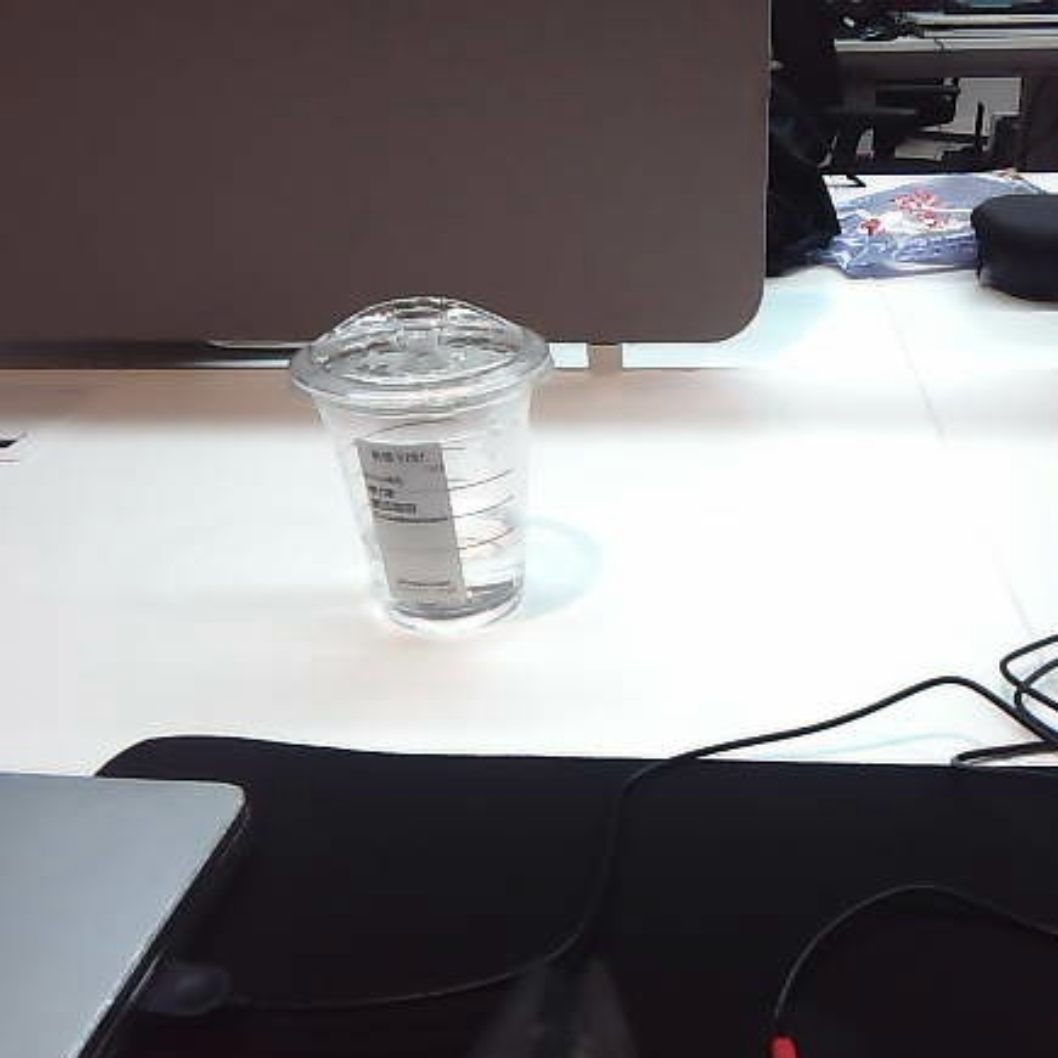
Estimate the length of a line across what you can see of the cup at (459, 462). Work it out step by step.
True size: about 13.3 cm
Opposite edges: (394, 300), (517, 604)
Size in pixels = sqrt((517 - 394)^2 + (604 - 300)^2) = 328 px
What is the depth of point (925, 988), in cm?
28.3
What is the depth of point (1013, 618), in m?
0.457
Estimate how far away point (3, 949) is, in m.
0.276
